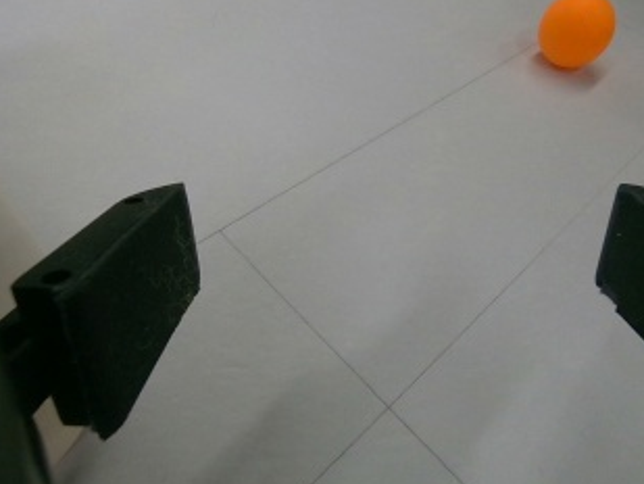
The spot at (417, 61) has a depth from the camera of 25.6 centimetres.
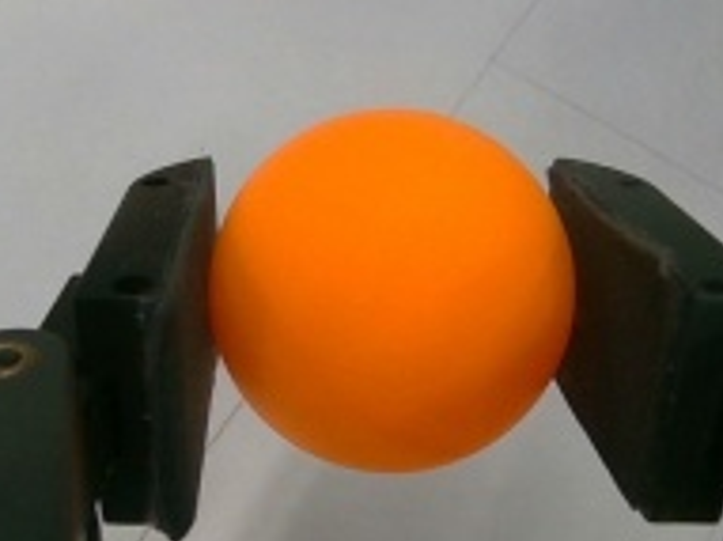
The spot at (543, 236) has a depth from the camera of 9.1 centimetres.
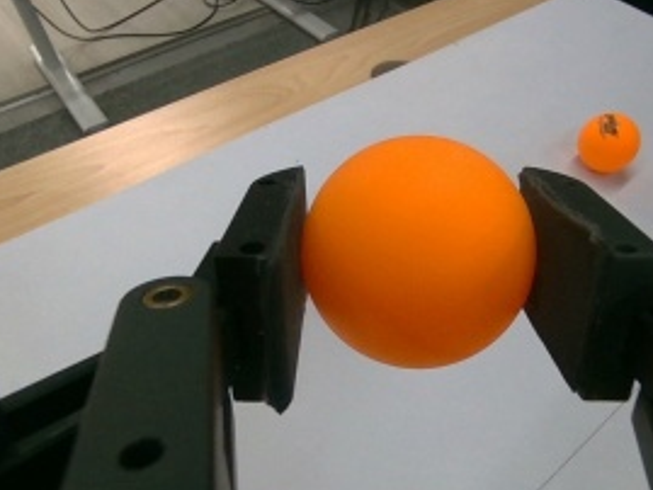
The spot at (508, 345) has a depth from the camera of 27.5 centimetres.
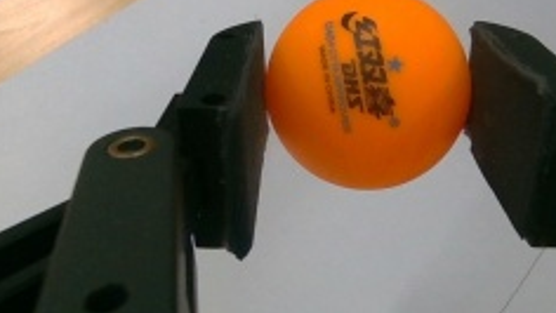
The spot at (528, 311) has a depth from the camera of 23.8 centimetres.
